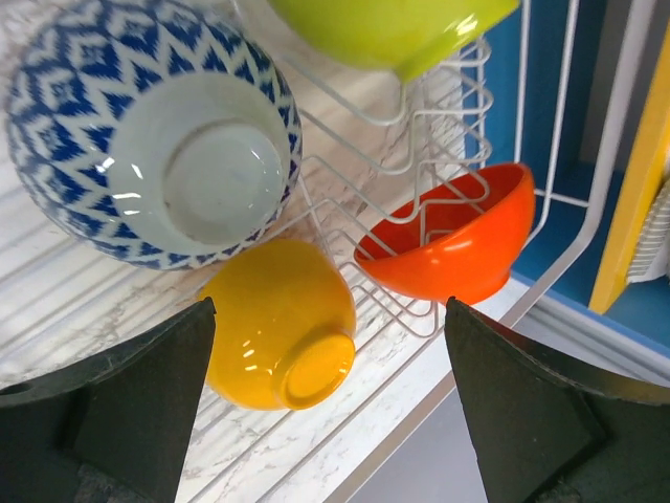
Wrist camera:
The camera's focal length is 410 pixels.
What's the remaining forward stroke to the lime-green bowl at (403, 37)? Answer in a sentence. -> The approach depth from the fingertips to the lime-green bowl at (403, 37) is about 7.1 cm.
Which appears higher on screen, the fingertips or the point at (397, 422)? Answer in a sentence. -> The fingertips are higher in the image.
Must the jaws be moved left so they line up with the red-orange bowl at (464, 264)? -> nope
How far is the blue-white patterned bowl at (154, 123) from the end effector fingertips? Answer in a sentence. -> The distance separating the blue-white patterned bowl at (154, 123) from the fingertips is 8.4 cm.
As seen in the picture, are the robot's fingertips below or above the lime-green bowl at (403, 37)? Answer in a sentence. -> The robot's fingertips appear below the lime-green bowl at (403, 37) in the picture.
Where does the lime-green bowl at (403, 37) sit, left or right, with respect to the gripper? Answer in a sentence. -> With respect to the fingers, the lime-green bowl at (403, 37) is located on the right.
